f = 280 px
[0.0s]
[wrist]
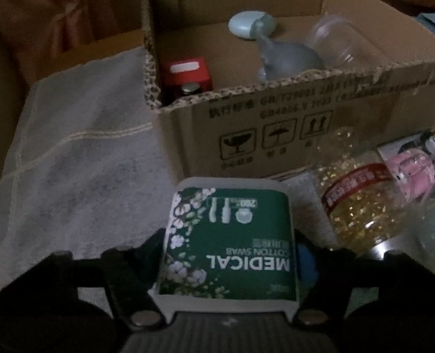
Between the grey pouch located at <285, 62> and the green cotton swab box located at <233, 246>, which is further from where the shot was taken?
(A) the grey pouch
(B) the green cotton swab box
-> (A)
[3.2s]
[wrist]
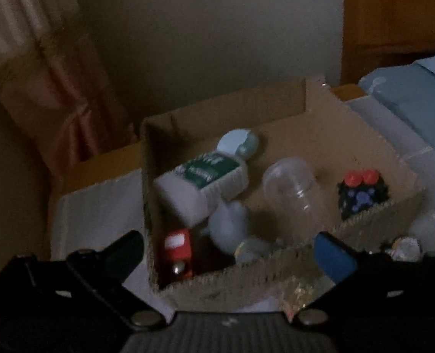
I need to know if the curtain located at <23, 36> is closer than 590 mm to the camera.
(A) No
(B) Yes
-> (B)
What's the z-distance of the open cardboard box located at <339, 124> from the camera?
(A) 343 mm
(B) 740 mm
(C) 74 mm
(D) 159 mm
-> (A)
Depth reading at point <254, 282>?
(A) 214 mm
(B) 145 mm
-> (A)
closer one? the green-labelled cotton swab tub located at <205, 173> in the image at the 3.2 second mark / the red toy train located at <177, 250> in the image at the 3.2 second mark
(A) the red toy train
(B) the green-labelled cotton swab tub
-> (A)
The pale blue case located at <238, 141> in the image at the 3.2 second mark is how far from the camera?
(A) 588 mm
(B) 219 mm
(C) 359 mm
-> (C)
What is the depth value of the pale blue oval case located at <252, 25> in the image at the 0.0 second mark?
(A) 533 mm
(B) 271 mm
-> (B)
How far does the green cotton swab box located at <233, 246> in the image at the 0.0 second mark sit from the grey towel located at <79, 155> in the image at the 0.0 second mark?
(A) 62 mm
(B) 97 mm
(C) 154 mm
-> (C)
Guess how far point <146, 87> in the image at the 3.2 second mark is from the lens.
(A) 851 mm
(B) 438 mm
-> (A)
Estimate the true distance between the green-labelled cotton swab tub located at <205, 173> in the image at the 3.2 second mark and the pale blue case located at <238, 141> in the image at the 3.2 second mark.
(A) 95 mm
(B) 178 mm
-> (A)
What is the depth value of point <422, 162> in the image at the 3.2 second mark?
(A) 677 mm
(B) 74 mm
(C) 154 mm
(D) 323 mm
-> (D)
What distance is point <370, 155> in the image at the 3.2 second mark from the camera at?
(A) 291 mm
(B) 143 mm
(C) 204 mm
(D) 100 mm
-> (A)
